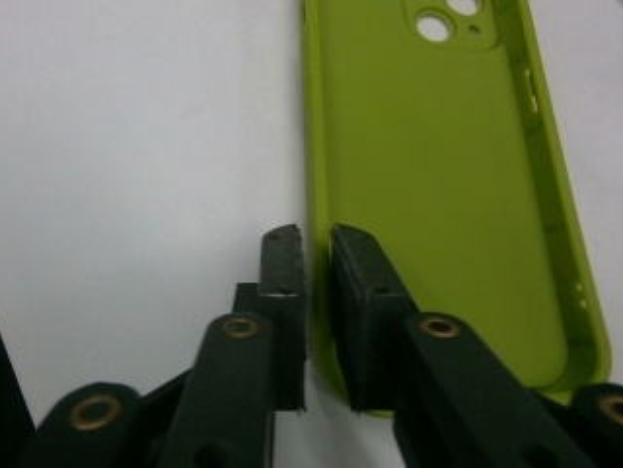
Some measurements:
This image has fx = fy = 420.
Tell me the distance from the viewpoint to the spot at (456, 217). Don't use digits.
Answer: One hundred twenty-one millimetres
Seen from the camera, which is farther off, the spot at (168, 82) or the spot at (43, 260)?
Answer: The spot at (168, 82)
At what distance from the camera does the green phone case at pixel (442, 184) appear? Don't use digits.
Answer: One hundred twenty-five millimetres
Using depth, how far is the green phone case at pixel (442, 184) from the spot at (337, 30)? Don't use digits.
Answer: Sixty-two millimetres
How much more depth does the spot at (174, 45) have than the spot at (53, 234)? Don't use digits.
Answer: Twenty-four millimetres
